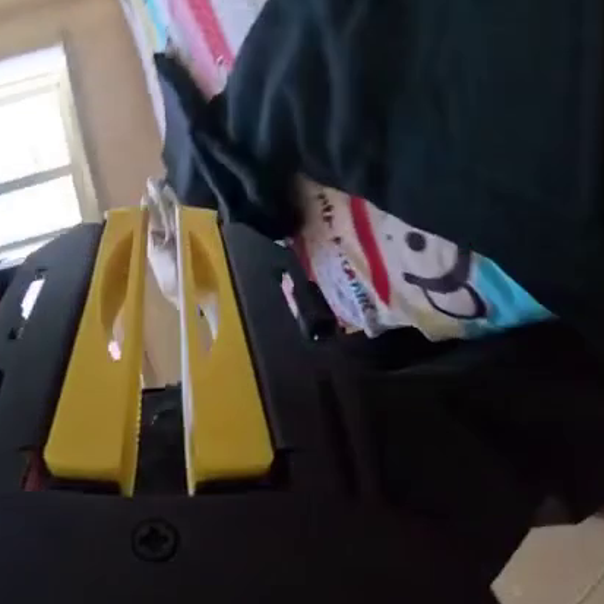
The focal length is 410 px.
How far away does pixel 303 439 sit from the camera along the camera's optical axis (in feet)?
0.234

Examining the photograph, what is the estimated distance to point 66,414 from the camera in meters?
0.062

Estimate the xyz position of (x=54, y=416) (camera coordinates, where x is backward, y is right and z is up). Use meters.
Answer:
(-0.061, -0.041, -0.022)

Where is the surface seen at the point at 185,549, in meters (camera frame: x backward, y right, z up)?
(-0.048, -0.013, -0.033)

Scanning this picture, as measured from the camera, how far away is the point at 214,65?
1.237 ft

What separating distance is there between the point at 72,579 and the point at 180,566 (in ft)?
0.045

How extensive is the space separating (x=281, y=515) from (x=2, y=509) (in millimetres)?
38

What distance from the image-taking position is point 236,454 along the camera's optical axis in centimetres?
6.8

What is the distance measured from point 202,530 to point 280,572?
12 millimetres

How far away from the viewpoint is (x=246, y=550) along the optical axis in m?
0.050

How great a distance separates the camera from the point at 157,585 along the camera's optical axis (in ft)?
0.143

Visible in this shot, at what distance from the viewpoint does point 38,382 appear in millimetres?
62

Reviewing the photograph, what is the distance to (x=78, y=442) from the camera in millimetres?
59

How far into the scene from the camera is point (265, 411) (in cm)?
7.4

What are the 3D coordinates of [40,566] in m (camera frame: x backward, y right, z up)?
(-0.040, -0.029, -0.036)
